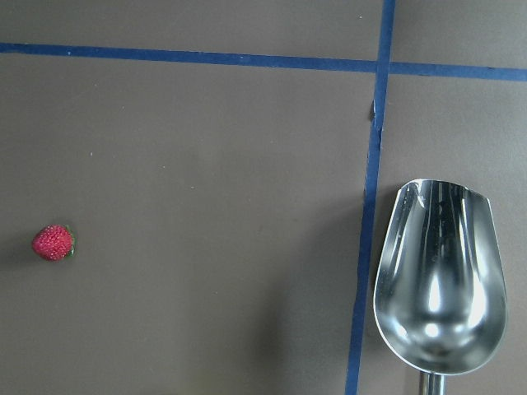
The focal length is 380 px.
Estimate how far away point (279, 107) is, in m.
0.337
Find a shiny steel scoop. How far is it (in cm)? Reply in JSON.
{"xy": [436, 288], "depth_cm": 30.5}
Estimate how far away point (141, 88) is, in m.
0.351
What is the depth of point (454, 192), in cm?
31.1
